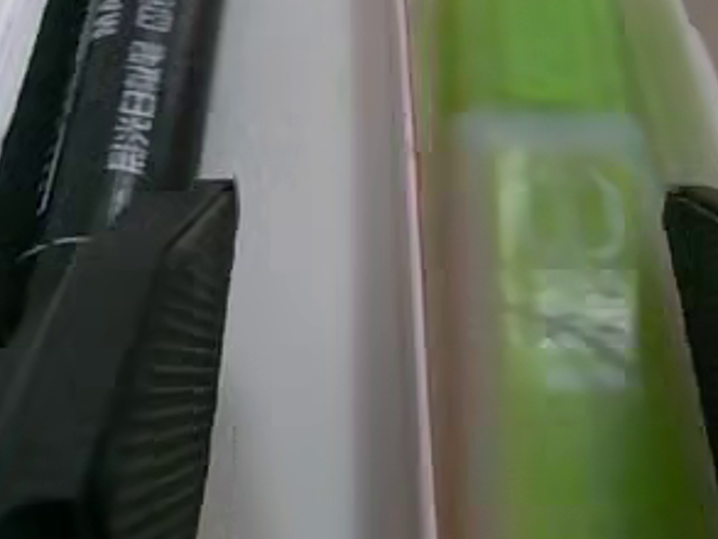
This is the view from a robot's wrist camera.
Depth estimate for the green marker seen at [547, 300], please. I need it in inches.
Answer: It's about 4.0 in away.
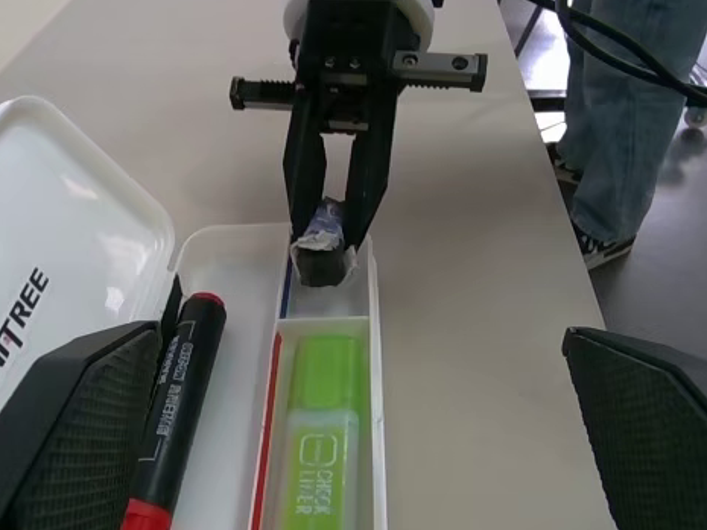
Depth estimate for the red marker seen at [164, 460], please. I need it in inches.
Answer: It's about 8.3 in away.
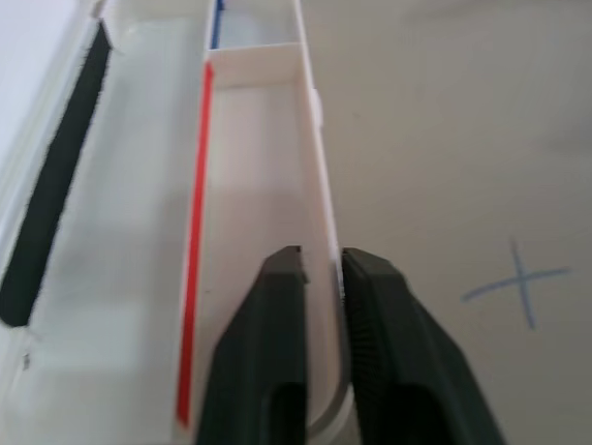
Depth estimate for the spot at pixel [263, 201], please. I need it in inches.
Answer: It's about 5.6 in away.
